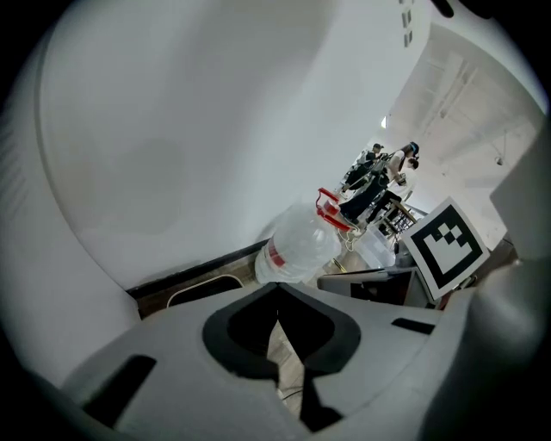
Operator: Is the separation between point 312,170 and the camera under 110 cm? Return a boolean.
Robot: true
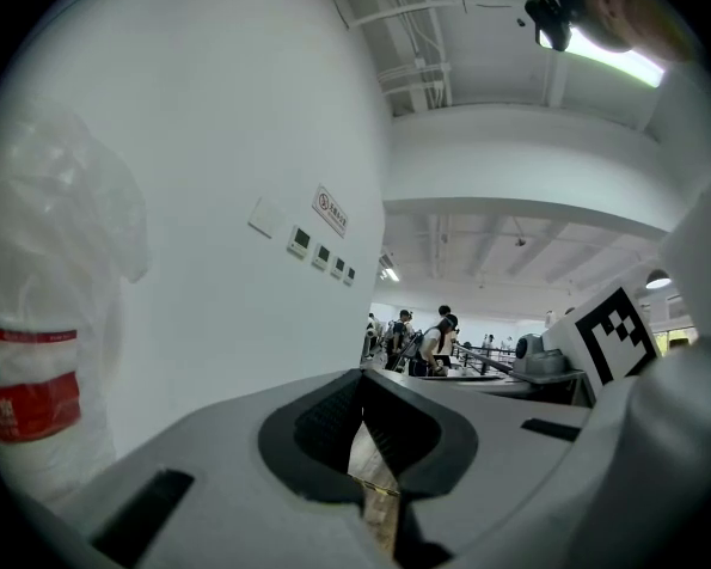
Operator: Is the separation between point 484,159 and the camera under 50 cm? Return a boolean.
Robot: false
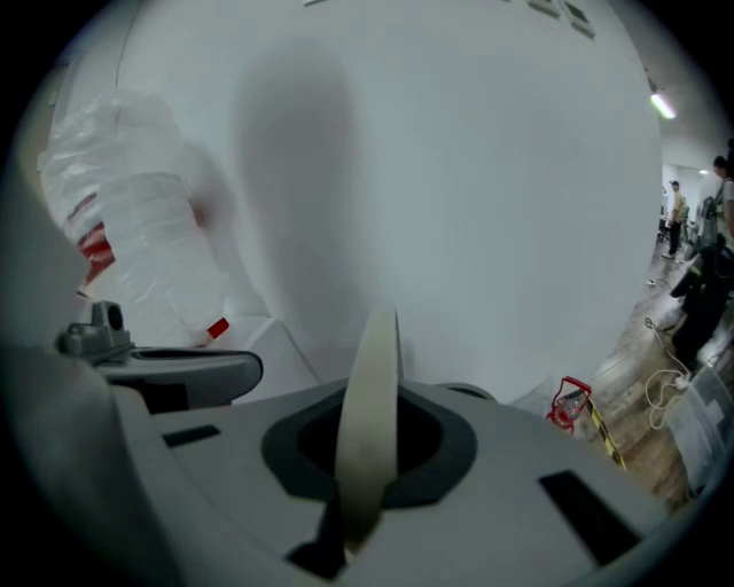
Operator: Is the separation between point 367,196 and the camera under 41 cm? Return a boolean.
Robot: true
